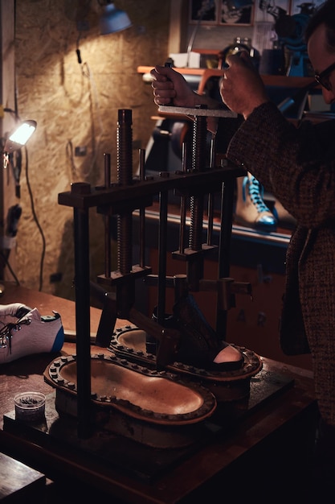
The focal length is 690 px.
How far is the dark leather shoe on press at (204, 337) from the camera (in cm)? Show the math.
Opposite edges: (177, 302), (235, 369)
Real size ~ 19.2 cm
Size in the image = sqrt((235 - 177)**2 + (369 - 302)**2) = 89 px
Depth = focal length * real size / size in the image = 690 * 19.2 / 89 = 148.9 cm
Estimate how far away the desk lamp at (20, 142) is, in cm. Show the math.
Opposite edges: (36, 122), (3, 162)
Real size ~ 15.7 cm
Size in the image = sqrt((36 - 3)**2 + (162 - 122)**2) = 52 px
Depth = focal length * real size / size in the image = 690 * 15.7 / 52 = 208.3 cm
